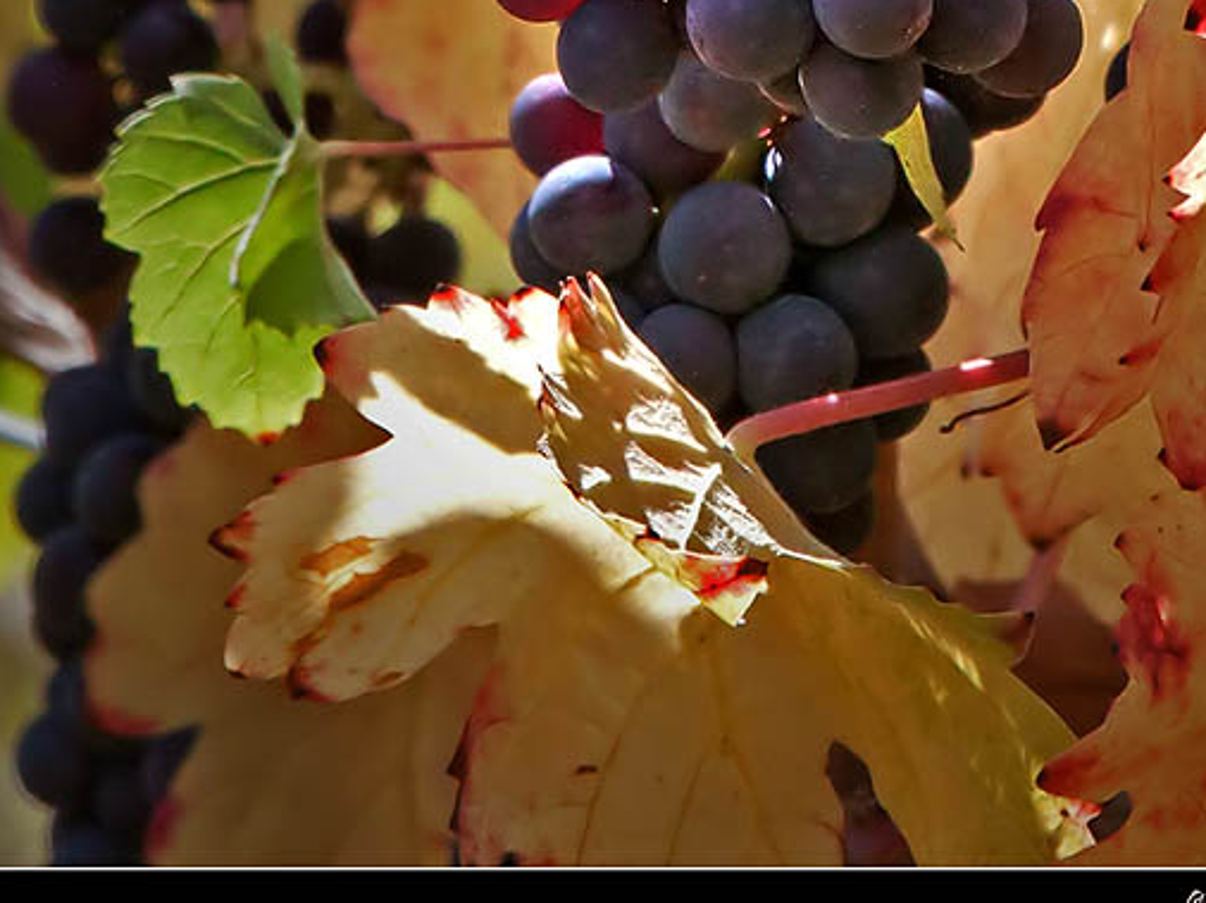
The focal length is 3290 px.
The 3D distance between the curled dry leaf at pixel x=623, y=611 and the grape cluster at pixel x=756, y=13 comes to 8 cm.
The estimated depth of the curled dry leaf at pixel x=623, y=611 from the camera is 34 cm.
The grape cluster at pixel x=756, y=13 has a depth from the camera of 30 cm.
